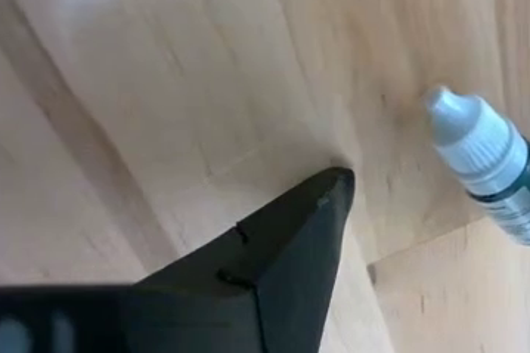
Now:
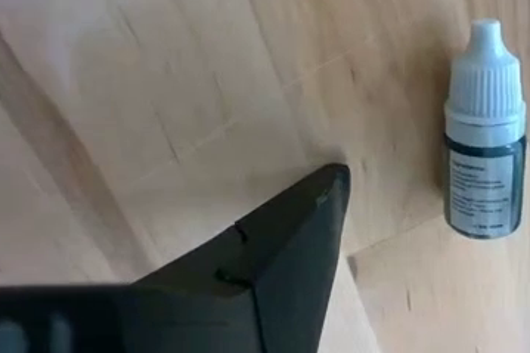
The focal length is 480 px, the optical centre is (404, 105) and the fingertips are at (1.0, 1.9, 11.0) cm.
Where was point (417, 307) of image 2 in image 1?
[429, 311]
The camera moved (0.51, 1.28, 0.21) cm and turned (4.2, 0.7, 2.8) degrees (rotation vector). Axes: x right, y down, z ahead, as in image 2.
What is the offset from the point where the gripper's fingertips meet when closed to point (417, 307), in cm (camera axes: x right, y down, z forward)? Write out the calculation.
Same point in image 1: (429, 311)
Lens distortion: small
Without the rotation = (429, 311) rotated by (-4.2, -0.7, -2.8) degrees = (435, 353)
Shift in y = 353 - 307 = 46 px
Pixels from centre = 353 - 105 = 248 px
Depth = (focal length × move down - pixels from centre × move ahead) / shift = (480 × 1.28 - 248 × 0.21) / 46 = (614.4 - 52.08) / 46 = 562.32 / 46 = 12.2 cm
Right of the camera = (x - centre x) × depth / focal length = (417 - 404) × 12.2 / 480 = 0.3 cm
Down from the camera = (y - centre y) × depth / focal length = (307 - 105) × 12.2 / 480 = 5.1 cm
Offset = (right, down, depth) - fingertips = (0.3, 5.1, 12.2) - (1.0, 1.9, 11.0) = (-0.7, 3.2, 1.2) cm
Would the fingertips close on that exact spot? no
